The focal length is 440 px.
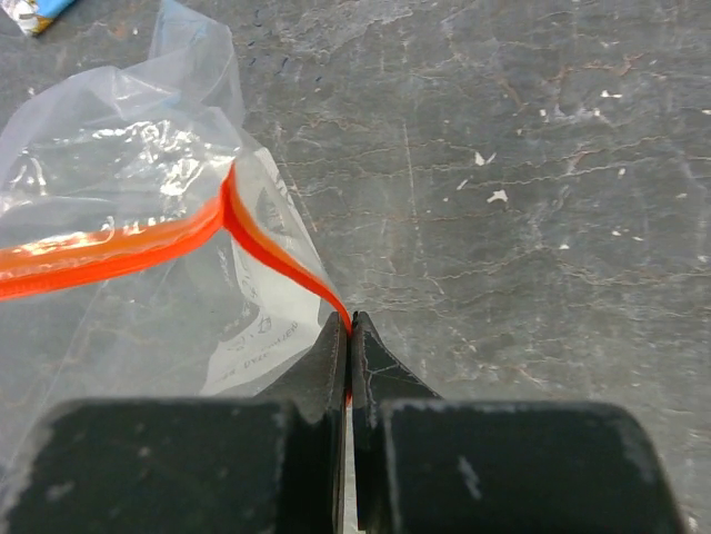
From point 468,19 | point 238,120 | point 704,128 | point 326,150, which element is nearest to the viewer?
point 704,128

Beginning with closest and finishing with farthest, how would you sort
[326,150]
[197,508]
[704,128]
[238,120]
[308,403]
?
[197,508]
[308,403]
[704,128]
[326,150]
[238,120]

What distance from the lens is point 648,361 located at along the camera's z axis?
0.227 meters

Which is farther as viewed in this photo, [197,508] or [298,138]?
[298,138]

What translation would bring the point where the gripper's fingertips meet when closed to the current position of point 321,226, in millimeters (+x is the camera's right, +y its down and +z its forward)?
(-21, -46, 149)

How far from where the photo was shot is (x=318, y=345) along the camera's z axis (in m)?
0.111

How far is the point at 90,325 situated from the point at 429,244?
308 millimetres

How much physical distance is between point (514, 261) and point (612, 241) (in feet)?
0.167

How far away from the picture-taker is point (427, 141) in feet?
0.883

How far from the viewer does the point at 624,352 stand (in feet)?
0.756

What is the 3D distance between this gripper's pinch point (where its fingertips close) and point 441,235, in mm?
135

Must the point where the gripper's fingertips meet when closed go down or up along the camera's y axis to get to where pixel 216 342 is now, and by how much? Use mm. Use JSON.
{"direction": "down", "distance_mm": 39}

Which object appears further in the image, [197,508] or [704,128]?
[704,128]

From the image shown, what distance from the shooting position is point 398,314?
27.9 cm

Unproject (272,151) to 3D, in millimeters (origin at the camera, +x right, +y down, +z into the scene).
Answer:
(-60, -84, 312)

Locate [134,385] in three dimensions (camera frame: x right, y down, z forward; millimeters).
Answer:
(-185, 98, 362)

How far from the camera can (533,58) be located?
244 mm

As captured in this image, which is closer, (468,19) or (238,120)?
(468,19)

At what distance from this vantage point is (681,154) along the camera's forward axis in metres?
0.219

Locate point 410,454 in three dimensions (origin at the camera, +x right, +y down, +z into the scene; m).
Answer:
(0.004, 0.014, 0.033)

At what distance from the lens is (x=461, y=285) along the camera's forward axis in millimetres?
263

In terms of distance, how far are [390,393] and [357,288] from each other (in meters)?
0.209

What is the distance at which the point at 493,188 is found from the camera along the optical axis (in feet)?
0.835

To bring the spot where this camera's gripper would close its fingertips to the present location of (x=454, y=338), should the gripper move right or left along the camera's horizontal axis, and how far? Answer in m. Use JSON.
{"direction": "right", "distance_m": 0.063}

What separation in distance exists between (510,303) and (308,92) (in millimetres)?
194

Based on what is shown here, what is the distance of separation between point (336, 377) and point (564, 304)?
19.4 cm

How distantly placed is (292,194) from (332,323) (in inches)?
7.60
